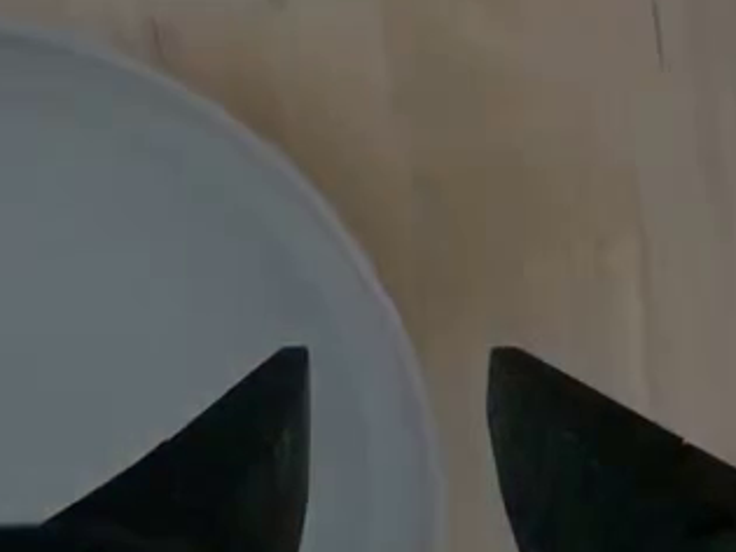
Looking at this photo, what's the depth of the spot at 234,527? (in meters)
0.062 meters

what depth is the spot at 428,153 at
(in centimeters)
13.6 centimeters

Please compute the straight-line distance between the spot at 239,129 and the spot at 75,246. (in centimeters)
3.8 centimeters

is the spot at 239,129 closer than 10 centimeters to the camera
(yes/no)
No

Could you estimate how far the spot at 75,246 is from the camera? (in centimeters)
13.8 centimeters

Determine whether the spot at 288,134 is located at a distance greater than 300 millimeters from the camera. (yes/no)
No

